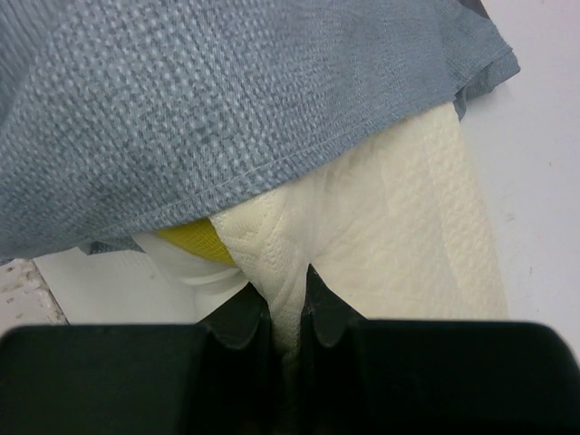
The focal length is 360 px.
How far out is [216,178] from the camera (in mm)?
92

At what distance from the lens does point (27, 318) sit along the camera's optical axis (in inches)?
13.66

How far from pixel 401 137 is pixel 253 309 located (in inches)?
8.42

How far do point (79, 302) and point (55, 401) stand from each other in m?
0.38

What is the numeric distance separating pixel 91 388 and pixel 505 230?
0.45 metres

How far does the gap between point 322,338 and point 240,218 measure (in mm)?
41

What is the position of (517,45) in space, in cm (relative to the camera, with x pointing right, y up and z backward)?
(25.1, 18.8, -39.3)

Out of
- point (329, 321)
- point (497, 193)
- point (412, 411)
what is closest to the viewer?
point (412, 411)

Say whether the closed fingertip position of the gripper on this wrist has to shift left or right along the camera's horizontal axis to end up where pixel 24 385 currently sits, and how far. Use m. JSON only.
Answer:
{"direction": "left", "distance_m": 0.023}

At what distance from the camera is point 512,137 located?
39.6 cm

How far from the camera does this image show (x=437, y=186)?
27.2 cm

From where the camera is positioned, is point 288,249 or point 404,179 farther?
point 404,179

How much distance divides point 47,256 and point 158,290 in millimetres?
112

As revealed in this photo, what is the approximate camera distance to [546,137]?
40.2cm

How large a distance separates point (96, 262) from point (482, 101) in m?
0.44

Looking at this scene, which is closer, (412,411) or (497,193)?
(412,411)

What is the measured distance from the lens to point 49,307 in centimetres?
35.0

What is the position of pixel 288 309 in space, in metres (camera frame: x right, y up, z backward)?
(0.000, -0.026, -0.100)

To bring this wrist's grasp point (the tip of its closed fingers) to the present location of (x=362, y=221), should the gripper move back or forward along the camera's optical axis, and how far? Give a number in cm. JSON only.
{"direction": "forward", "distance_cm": 9.6}

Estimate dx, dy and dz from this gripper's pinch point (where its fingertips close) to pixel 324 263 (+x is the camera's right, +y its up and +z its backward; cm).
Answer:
(2.3, -1.1, -8.6)

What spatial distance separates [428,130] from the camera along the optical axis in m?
0.27

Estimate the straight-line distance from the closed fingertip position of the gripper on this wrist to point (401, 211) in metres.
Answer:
0.14

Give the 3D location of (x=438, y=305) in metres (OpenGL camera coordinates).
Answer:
(0.112, -0.068, -0.268)

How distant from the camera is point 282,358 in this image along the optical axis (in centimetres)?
9.7

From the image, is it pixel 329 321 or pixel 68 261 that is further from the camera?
pixel 68 261

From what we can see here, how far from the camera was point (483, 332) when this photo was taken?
3.3 centimetres

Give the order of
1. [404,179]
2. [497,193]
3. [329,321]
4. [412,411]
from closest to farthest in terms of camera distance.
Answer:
1. [412,411]
2. [329,321]
3. [404,179]
4. [497,193]
